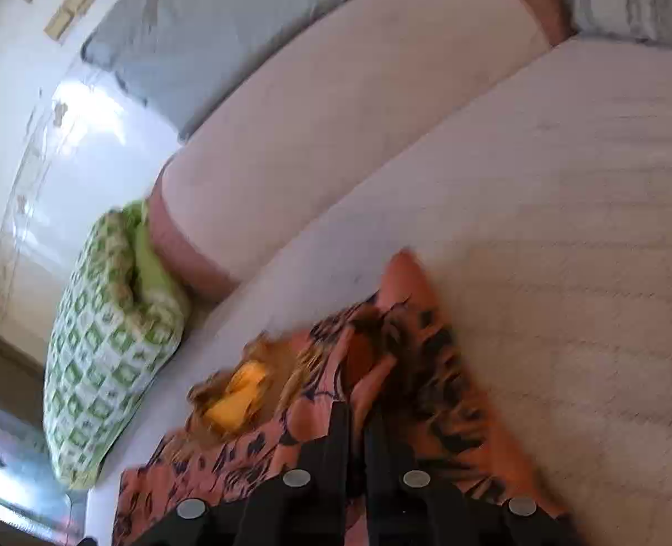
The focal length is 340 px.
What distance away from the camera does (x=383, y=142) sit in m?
0.44

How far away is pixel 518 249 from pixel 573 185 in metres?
0.07

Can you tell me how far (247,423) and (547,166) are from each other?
342mm

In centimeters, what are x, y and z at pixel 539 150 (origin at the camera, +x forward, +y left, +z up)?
(25.6, -18.0, 11.7)

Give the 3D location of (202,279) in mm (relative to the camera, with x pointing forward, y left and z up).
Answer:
(539, 222, -7)

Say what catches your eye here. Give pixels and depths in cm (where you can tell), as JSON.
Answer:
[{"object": "grey pillow", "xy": [245, 1]}, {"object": "pink bolster", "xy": [357, 101], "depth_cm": 42.7}]

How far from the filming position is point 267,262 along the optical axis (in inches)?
19.25

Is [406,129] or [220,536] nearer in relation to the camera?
[220,536]

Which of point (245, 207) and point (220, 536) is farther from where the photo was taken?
point (245, 207)

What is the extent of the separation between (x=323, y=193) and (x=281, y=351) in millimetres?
257

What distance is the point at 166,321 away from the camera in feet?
1.51

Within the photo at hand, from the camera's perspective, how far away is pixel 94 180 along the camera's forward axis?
0.69 metres

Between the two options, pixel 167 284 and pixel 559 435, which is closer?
pixel 559 435

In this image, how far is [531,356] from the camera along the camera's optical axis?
0.534ft

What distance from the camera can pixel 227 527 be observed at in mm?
58

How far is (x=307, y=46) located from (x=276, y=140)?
0.539ft

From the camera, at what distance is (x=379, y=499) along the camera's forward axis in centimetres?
6.4

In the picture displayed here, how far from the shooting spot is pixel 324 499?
6.6 centimetres
